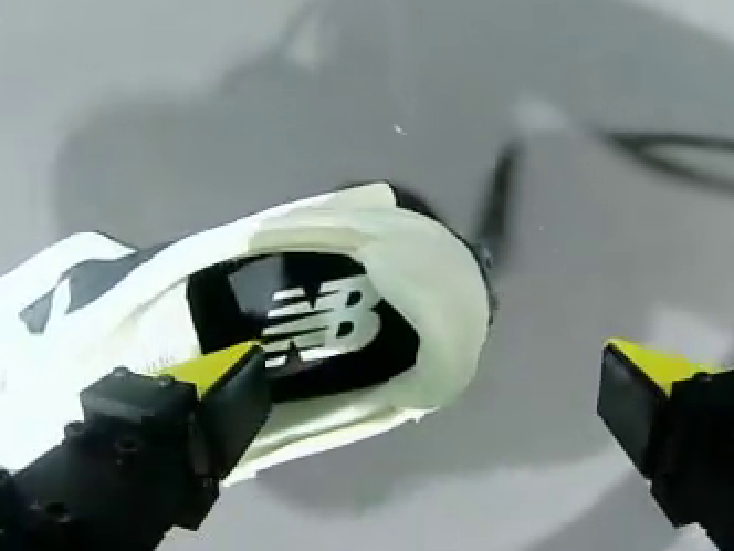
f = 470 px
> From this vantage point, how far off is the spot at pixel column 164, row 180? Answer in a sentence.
The z-distance from the camera to the spot at pixel column 164, row 180 is 0.214 m.
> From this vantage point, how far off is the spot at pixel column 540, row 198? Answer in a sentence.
The z-distance from the camera to the spot at pixel column 540, row 198 is 0.224 m.
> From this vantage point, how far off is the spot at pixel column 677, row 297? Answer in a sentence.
The z-distance from the camera to the spot at pixel column 677, row 297 is 0.238 m.
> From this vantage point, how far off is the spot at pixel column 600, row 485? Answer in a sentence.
The z-distance from the camera to the spot at pixel column 600, row 485 is 0.253 m.
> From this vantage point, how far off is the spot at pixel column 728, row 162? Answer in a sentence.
The z-distance from the camera to the spot at pixel column 728, row 162 is 0.228 m.
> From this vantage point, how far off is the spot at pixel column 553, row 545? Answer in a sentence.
The z-distance from the camera to the spot at pixel column 553, row 545 is 0.258 m.
